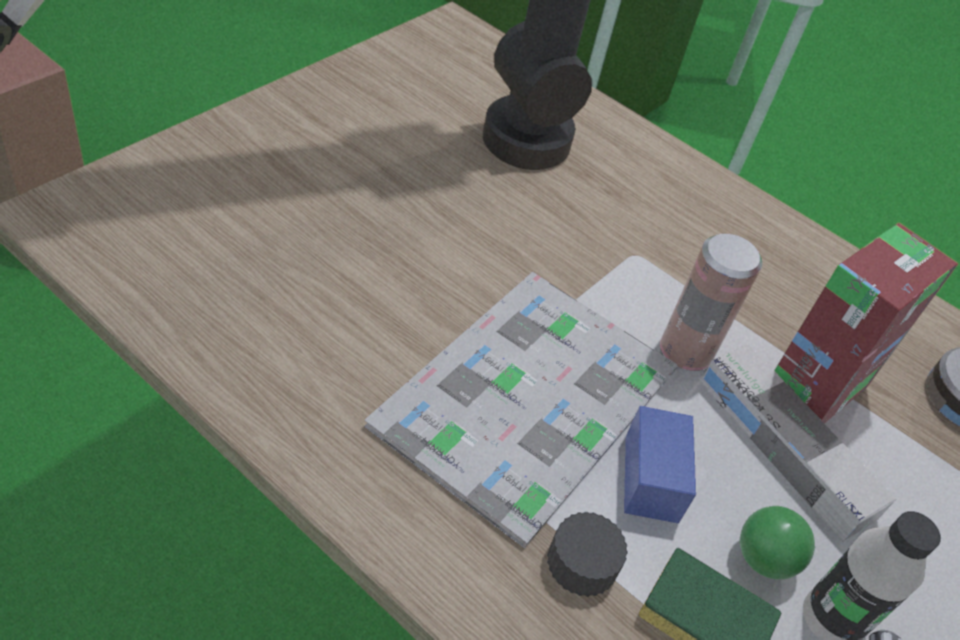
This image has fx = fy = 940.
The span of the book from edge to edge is 6.7 in.
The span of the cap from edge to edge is 2.2 in.
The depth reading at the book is 32.3 in.
